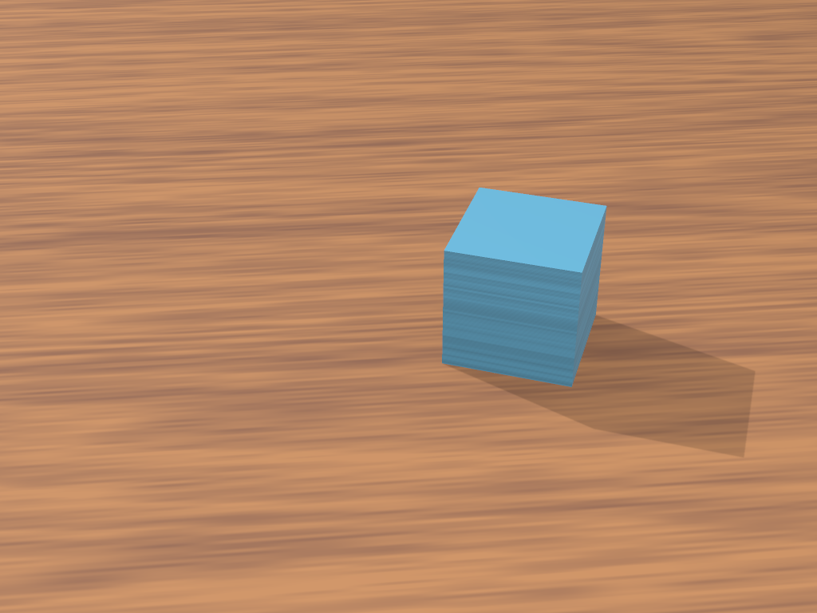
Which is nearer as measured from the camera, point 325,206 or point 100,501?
point 100,501

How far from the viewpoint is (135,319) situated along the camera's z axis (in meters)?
0.360

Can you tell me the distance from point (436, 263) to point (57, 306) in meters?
0.115

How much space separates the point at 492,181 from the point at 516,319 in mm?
115

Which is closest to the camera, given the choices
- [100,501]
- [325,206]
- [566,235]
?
[100,501]

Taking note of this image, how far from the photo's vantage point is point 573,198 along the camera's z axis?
0.421 meters

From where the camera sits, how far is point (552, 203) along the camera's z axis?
0.342 metres

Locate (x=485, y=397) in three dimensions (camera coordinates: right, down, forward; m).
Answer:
(0.021, 0.024, 0.329)

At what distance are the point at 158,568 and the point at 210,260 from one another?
5.22 inches

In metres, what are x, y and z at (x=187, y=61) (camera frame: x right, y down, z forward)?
(-0.094, -0.104, 0.522)

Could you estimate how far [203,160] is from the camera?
445mm

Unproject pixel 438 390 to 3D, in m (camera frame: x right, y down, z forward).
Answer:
(0.008, 0.023, 0.331)

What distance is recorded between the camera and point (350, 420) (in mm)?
321

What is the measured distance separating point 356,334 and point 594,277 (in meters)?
0.069

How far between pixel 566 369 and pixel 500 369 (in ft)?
0.061

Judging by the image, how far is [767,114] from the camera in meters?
0.476

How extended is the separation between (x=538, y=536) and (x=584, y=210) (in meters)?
0.098

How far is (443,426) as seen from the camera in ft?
1.046

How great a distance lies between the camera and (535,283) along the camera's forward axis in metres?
0.318

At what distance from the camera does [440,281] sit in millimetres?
377

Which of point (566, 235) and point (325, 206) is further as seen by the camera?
point (325, 206)

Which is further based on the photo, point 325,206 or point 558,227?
point 325,206

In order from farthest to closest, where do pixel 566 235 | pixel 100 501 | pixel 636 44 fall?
pixel 636 44 → pixel 566 235 → pixel 100 501
